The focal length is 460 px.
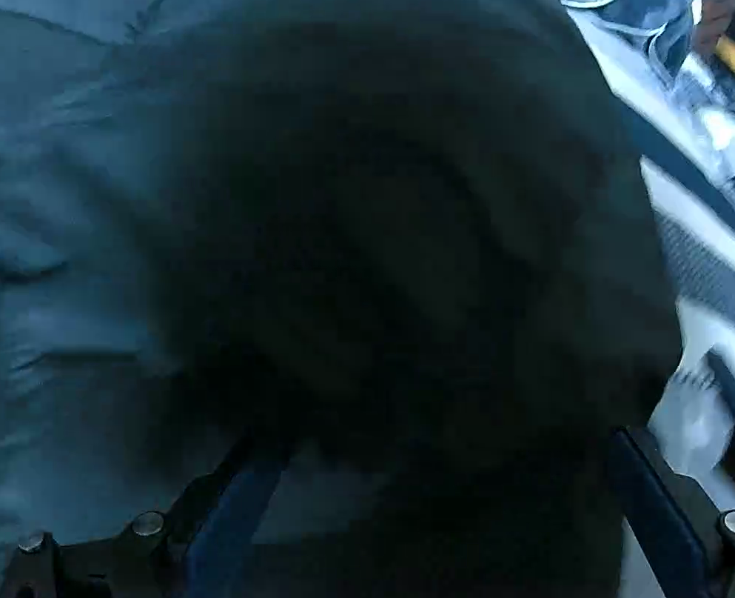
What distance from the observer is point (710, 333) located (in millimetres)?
297

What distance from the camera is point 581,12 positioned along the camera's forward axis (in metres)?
0.482

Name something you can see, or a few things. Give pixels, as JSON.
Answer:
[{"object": "dark quilted puffer jacket", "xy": [36, 183]}]

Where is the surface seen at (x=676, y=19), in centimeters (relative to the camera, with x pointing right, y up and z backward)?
(44.5, 43.5, -47.5)

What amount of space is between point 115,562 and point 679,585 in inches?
4.17

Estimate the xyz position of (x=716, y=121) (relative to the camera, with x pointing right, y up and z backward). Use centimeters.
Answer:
(53.3, 28.9, -51.9)

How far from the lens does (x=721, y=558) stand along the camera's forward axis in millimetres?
53

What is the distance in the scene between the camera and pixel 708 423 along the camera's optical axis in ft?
0.817

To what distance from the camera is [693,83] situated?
0.631 m

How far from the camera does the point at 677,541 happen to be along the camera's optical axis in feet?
0.211

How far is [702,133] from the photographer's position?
52.2 centimetres

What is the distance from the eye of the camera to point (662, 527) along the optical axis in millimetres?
72

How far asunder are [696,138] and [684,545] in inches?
25.97

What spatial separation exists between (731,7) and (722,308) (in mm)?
996
